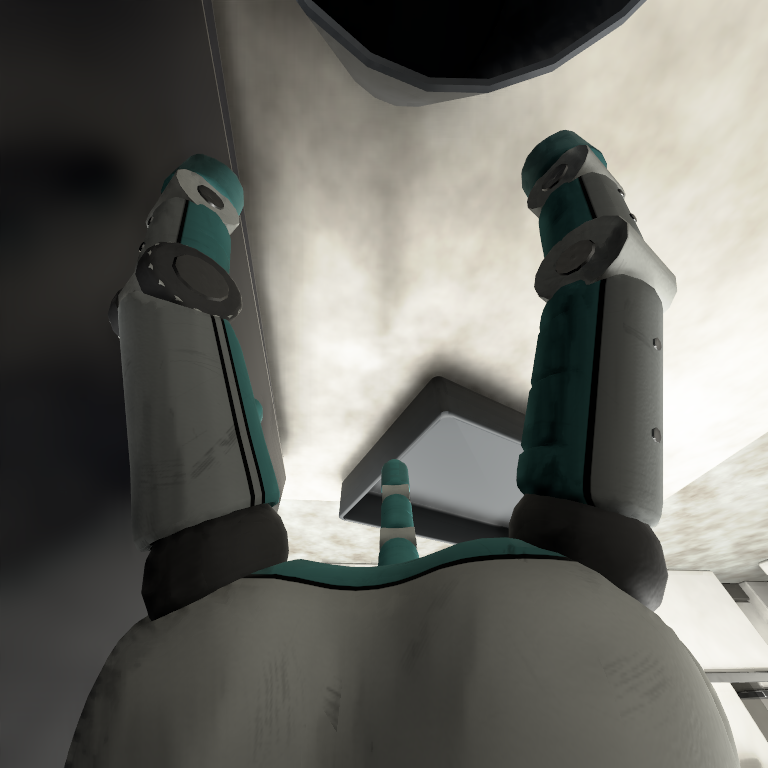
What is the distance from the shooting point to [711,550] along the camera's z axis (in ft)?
9.846

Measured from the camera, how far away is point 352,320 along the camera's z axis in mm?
239

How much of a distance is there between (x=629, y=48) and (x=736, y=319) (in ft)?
0.753

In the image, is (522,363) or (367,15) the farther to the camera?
(522,363)

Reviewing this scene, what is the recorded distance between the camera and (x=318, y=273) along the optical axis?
213mm

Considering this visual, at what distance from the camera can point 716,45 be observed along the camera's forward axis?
144 mm

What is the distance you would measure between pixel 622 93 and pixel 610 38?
25 mm

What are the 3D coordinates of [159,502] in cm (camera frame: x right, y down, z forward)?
(-3.0, 1.6, 3.9)

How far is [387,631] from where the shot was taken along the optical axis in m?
0.033

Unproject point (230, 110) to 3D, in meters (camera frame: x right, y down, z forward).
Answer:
(-0.081, -0.145, 0.156)

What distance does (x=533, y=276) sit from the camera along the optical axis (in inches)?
8.57

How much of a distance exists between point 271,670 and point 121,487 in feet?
0.292

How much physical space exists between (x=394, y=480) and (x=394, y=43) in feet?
0.743

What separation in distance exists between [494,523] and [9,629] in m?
0.523

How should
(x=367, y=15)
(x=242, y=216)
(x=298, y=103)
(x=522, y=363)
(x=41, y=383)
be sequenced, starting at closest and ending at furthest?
(x=41, y=383)
(x=367, y=15)
(x=298, y=103)
(x=242, y=216)
(x=522, y=363)

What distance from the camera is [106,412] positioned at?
0.080 m

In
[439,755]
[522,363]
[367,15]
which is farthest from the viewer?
[522,363]

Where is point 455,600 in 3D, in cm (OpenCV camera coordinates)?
(0.7, 2.3, 3.1)

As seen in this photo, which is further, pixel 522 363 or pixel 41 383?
pixel 522 363

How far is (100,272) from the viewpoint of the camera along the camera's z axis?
0.246 ft

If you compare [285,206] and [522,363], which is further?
[522,363]

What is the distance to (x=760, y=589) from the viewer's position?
365.6cm

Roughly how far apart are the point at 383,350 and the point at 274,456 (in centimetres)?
13.5
